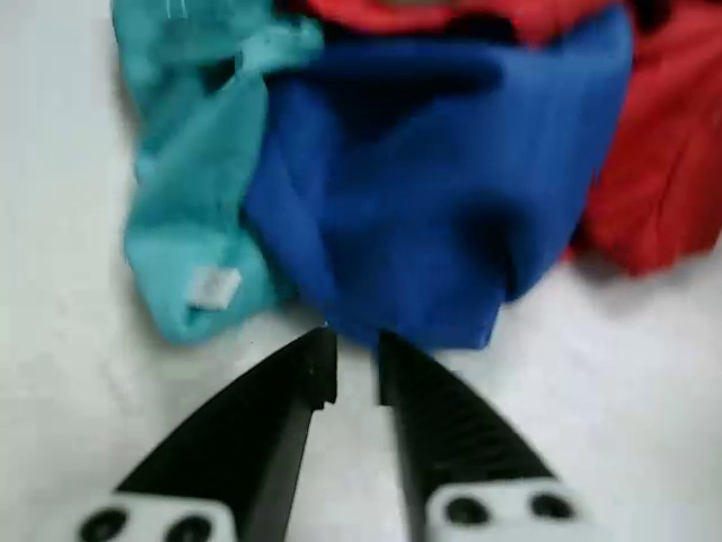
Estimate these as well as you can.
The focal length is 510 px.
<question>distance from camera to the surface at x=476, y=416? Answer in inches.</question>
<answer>Around 4.0 inches</answer>
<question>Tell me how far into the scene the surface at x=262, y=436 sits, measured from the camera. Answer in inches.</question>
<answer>Around 3.7 inches</answer>
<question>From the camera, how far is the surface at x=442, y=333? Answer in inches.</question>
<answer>Around 6.2 inches</answer>
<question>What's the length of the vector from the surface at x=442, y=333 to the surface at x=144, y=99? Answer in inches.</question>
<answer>Around 6.3 inches</answer>
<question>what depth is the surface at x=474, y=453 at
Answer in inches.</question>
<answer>Around 3.5 inches</answer>
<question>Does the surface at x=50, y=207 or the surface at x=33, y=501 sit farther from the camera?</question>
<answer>The surface at x=50, y=207</answer>
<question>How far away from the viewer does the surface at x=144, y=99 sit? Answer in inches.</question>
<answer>Around 8.6 inches</answer>
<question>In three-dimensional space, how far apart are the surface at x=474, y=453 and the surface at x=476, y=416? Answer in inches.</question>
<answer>Around 0.5 inches</answer>
